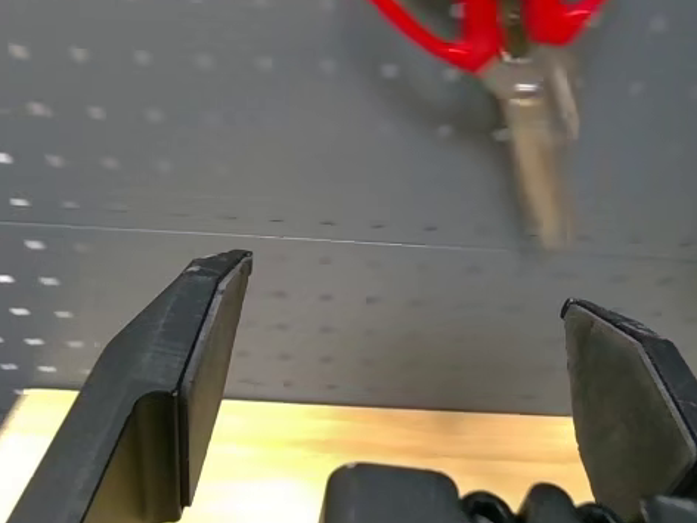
does the scissors at 511,30 sit further than 40cm away from the lens
Yes or no?
no

What distance separates the scissors at 511,30 from the point at 347,417, in centimeters? No need to be exact. Digits only.
23

Please tell me the depth of the point at 547,133 as seen from the camera. (in centimeters) No need to be exact. Digits only.
22

Which one is less deep in the scene, the point at 347,417 or the point at 198,231?
point at 198,231

Please tell me the depth of the point at 272,172 as seen from the camera. (in centimeters) No need to be exact. Digits only.
25

Guess how far the point at 50,268 is from the lens. (in centimeters) No need to be exact. Digits only.
29

Depth reading at the point at 427,355, in centimeters? No need to be exact. Digits only.
31

What's the camera depth reading for the point at 359,318, in centimeters? No need to be exact. Digits only.
30

